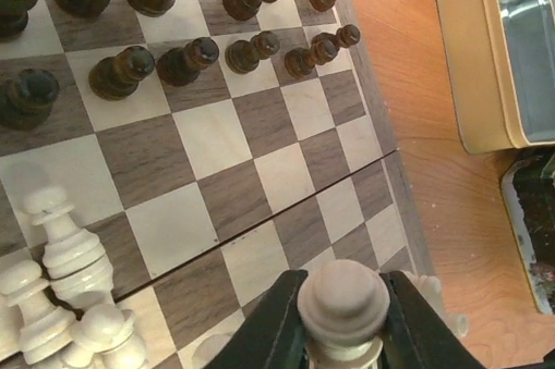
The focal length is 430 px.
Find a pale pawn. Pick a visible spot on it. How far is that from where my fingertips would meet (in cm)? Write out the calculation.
Where the fingertips would meet: pixel (343, 298), depth ≈ 9.5 cm
Pale pawn: pixel (44, 334), depth ≈ 12.0 cm
Forward = object depth − fingertip depth = 12.0 − 9.5 = 2.5 cm
Right of the fingertips ≈ -8.5 cm
Down from the fingertips ≈ 2.0 cm
Total distance = √(forward² + right² + down²) = √(2.5² + (-8.5)² + 2.0²) = 9.1 cm
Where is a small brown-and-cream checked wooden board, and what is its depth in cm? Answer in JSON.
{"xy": [216, 184], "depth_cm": 18.4}
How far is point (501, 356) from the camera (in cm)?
39.9
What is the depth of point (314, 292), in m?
0.078
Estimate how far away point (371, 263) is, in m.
0.248
